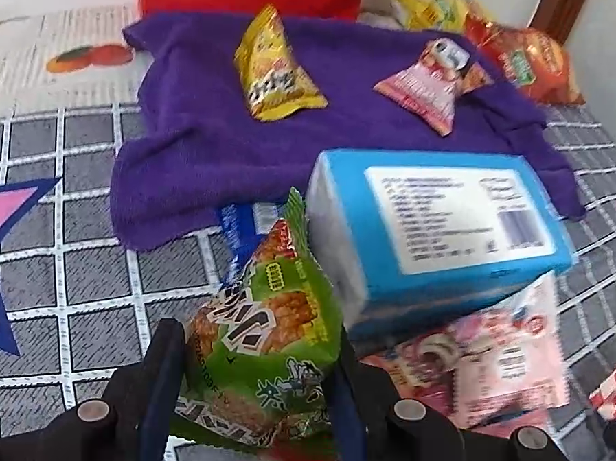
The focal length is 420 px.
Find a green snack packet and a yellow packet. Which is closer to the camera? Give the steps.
Green snack packet: pixel (278, 289), depth ≈ 10.8 cm
Yellow packet: pixel (275, 70), depth ≈ 30.1 cm
Depths: 10.8 < 30.1
Closer to the camera: green snack packet
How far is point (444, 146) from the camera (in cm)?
32.7
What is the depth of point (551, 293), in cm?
19.8
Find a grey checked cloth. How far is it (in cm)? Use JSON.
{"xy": [65, 186], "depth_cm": 25.5}
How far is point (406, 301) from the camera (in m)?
0.187
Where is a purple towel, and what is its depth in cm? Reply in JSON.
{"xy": [326, 132], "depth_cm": 31.4}
